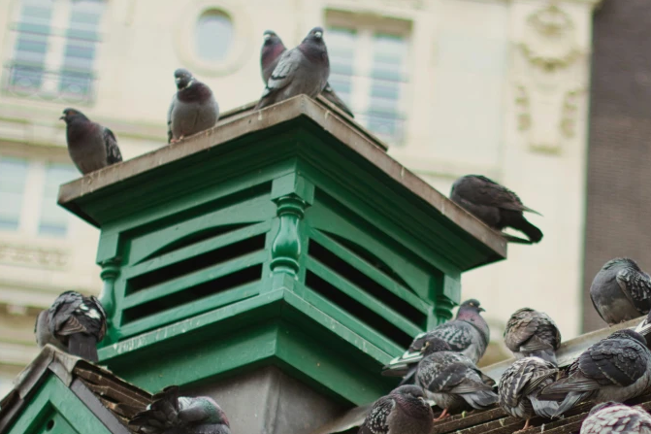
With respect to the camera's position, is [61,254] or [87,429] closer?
[87,429]

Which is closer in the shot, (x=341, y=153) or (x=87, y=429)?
(x=87, y=429)

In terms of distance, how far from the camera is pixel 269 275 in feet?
37.3

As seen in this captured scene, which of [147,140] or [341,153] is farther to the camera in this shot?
[147,140]

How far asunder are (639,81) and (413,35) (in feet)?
14.2

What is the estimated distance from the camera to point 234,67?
31453mm

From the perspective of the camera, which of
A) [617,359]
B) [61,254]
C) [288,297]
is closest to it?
[617,359]

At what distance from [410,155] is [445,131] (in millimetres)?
1076

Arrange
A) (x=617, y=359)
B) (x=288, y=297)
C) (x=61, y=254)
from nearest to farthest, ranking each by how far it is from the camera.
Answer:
(x=617, y=359), (x=288, y=297), (x=61, y=254)

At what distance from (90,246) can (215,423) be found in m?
19.7

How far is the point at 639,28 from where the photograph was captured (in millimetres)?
33339

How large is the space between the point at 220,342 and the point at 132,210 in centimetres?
142

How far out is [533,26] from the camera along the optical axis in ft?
104

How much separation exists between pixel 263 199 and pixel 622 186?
67.7ft

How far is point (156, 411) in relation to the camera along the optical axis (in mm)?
9594

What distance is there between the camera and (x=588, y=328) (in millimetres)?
29744

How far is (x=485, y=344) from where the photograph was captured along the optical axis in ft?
41.2

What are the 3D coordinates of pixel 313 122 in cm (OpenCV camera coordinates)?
(-7, -59, 1150)

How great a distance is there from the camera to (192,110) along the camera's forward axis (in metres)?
14.4

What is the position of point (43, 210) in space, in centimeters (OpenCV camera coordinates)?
(-451, -11, 2944)

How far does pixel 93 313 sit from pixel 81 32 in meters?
19.5

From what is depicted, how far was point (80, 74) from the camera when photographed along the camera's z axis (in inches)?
1222

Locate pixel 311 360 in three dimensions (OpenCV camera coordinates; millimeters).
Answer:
(-83, 880, 11315)
